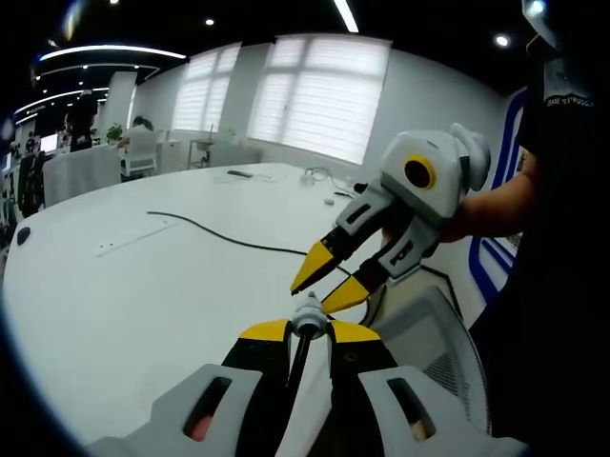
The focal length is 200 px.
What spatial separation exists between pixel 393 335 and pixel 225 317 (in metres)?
0.29

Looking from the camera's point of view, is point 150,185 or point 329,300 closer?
point 329,300

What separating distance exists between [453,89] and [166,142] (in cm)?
423.2

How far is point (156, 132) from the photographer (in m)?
2.02

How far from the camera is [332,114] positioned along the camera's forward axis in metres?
2.23

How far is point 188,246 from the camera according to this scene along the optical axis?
45.3 cm

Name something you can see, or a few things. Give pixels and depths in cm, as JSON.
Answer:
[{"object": "gland", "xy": [307, 312], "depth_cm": 11.0}]

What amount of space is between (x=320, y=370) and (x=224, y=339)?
0.524 ft

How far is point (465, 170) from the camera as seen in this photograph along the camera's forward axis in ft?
0.37

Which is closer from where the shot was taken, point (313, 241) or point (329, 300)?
point (329, 300)

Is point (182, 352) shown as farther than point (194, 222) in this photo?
No

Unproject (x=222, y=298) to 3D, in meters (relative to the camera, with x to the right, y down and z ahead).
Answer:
(-0.164, 0.129, 0.345)

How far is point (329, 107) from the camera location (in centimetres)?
220.3

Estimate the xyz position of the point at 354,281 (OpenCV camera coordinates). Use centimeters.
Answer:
(3.6, 4.0, 15.3)

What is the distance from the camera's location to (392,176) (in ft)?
0.51

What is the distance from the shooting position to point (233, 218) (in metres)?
0.66

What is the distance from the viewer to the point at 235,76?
8.146 feet

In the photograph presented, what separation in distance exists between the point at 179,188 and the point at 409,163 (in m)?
0.96
